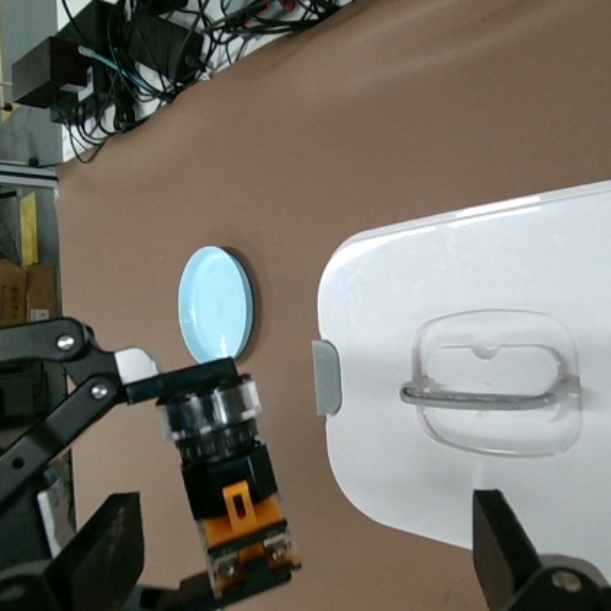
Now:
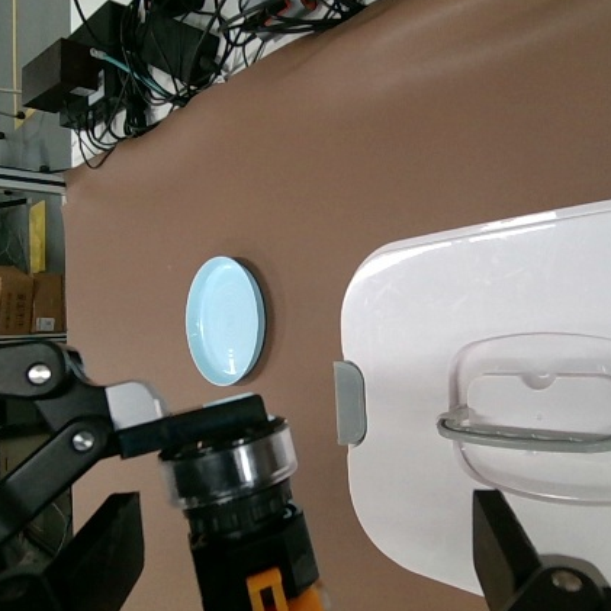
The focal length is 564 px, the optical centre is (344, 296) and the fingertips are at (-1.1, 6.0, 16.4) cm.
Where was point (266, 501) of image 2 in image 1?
[236, 434]
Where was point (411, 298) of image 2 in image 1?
[378, 282]
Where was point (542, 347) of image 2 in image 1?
[489, 322]
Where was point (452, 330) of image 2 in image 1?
[413, 309]
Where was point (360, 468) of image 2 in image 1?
[337, 435]
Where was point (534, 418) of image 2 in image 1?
[483, 384]
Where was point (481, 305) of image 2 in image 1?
[437, 287]
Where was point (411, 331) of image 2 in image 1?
[378, 311]
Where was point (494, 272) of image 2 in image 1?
[448, 257]
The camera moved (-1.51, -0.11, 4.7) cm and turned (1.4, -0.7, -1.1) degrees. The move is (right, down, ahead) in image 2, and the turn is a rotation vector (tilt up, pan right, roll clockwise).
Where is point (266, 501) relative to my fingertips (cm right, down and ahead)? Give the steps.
Match in image 1: (236, 434)
Lens distortion: small
Corrected for the turn = (236, 434) rotated by (-1.4, 0.7, 1.1) degrees = (240, 446)
Shift in y = 446 - 501 = -55 px
Pixels from centre = 446 - 296 = 150 px
Depth = (focal length * move down - pixels from centre * move ahead) / shift = (564 * (-0.11) - 150 * 4.7) / (-55) = (-62.04 - 705) / (-55) = -767.04 / (-55) = 13.9 cm
Right of the camera = (x - centre x) * depth / focal length = (266 - 344) * 13.9 / 564 = -1.9 cm
Down from the camera = (y - centre y) * depth / focal length = (501 - 296) * 13.9 / 564 = 5.1 cm
Offset = (right, down, depth) - fingertips = (-1.9, 5.1, 13.9) - (-1.1, 6.0, 16.4) = (-0.8, -0.9, -2.5) cm
Is that point where the fingertips would close? maybe
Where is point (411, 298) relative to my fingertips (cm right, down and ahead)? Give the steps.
Match in image 1: (378, 282)
Lens distortion: small
Corrected for the turn = (378, 282) rotated by (-1.4, 0.7, 1.1) degrees = (385, 296)
Shift in x = 385 - 411 = -26 px
Pixels from centre = 385 - 344 = 41 px
Depth = (focal length * move right - pixels from centre * move ahead) / shift = (564 * (-1.51) - 41 * 4.7) / (-26) = (-851.64 - 192.7) / (-26) = -1044.34 / (-26) = 40.2 cm
Right of the camera = (x - centre x) * depth / focal length = (411 - 344) * 40.2 / 564 = 4.8 cm
Down from the camera = (y - centre y) * depth / focal length = (298 - 296) * 40.2 / 564 = 0.1 cm
Offset = (right, down, depth) - fingertips = (4.8, 0.1, 40.2) - (-1.1, 6.0, 16.4) = (5.9, -5.9, 23.8) cm
Is that point where the fingertips would close? no
